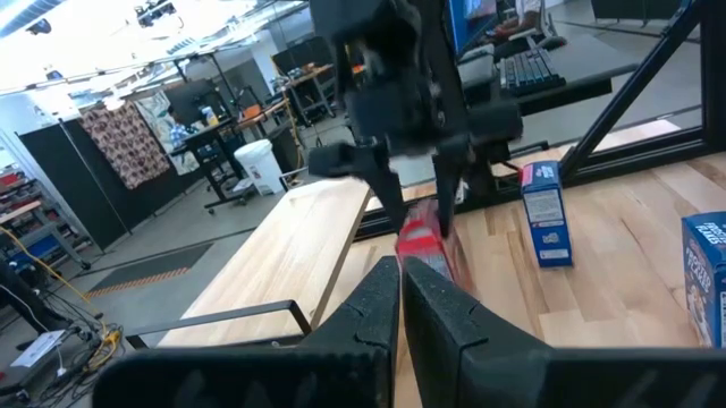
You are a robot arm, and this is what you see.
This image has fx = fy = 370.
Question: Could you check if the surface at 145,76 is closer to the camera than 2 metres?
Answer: nope

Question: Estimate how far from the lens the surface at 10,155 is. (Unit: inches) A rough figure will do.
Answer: 164 inches.

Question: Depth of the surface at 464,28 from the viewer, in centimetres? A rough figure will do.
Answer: It's about 93 centimetres away.

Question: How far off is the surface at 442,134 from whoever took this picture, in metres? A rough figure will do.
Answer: 0.30 metres.

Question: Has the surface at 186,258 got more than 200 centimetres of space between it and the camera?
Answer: yep

